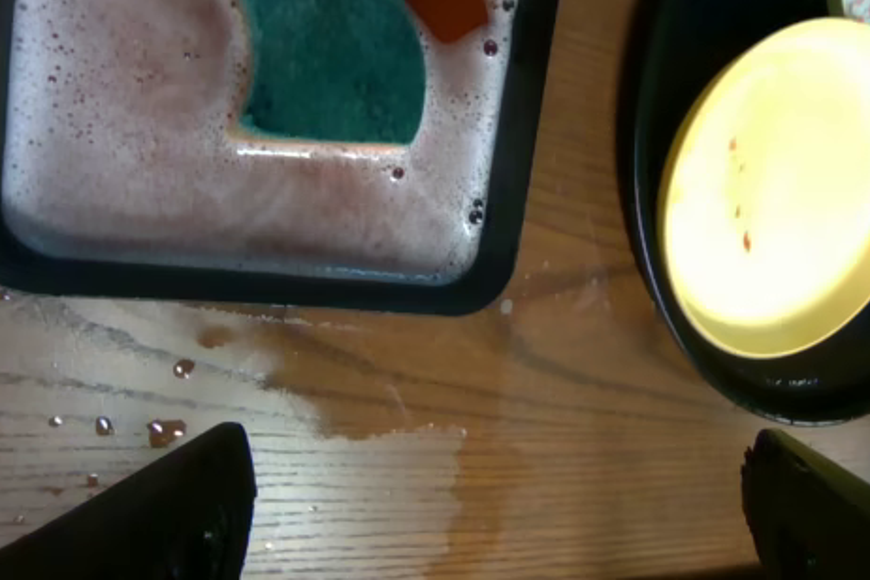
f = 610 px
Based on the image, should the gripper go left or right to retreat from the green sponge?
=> right
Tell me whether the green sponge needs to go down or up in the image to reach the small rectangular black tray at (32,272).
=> down
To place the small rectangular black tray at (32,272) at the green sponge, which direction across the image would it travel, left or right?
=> right
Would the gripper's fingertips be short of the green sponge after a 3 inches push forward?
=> Yes
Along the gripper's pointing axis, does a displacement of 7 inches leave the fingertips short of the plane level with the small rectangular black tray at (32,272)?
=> No
